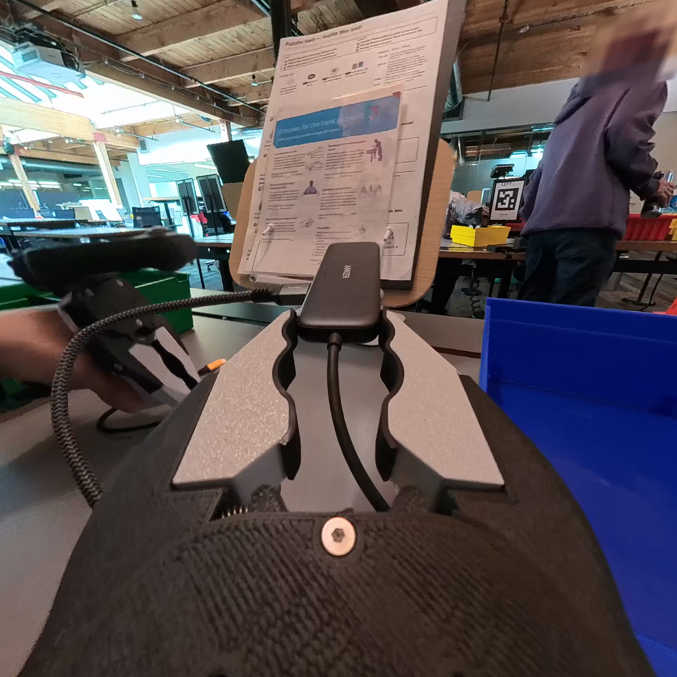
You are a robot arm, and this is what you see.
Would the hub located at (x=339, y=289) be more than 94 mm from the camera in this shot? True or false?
True

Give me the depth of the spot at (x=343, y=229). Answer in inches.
16 in

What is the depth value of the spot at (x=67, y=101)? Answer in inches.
185 in

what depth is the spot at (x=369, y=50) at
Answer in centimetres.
44 cm

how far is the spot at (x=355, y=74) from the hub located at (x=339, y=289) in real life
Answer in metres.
0.48 m

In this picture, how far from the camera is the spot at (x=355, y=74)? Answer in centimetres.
44 cm

